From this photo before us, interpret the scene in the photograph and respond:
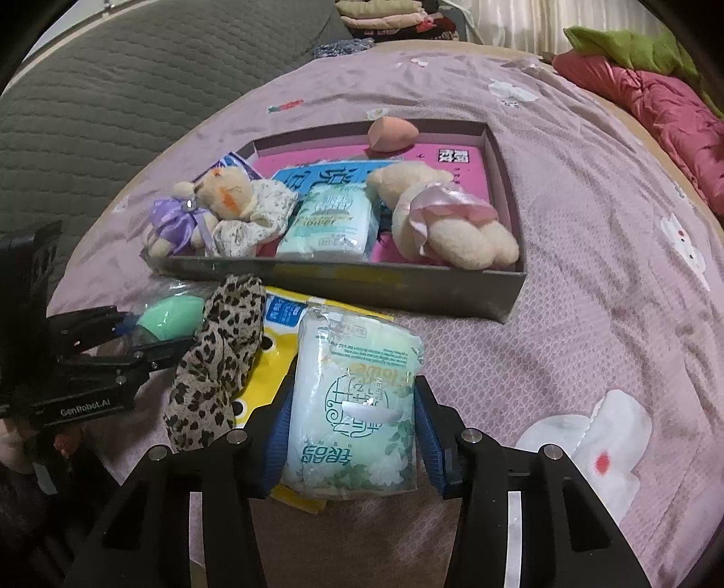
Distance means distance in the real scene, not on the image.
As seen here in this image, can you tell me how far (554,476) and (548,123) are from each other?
16.25 inches

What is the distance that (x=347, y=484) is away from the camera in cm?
8.8

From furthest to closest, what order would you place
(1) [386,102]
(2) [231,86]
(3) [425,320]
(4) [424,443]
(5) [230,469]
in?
1. (2) [231,86]
2. (1) [386,102]
3. (3) [425,320]
4. (4) [424,443]
5. (5) [230,469]

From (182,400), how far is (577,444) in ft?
0.614

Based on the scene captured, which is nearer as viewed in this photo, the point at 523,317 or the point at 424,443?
the point at 424,443

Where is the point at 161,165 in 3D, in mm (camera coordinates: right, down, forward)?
(-413, -304, 423)

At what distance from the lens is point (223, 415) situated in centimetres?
11.2

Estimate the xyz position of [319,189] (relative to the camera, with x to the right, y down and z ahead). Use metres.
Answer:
(-0.027, -0.087, 0.187)

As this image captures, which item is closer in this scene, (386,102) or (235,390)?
(235,390)

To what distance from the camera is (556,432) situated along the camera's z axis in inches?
3.91

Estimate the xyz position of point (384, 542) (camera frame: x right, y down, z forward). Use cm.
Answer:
(1.3, 10.6, 9.5)

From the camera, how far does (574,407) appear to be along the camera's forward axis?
101mm

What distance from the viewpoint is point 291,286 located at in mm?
164

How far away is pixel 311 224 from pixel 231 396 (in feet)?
0.359

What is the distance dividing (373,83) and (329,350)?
21.55 inches

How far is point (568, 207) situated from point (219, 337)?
26.8 cm

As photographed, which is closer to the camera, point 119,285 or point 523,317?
point 523,317

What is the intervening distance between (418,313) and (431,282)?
26mm

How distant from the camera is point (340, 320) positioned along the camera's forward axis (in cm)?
11.0

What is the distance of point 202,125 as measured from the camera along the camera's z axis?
1.721 feet

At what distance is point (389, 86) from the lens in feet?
1.272

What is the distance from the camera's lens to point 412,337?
0.120 m

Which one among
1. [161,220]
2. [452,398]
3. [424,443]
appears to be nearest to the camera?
[424,443]
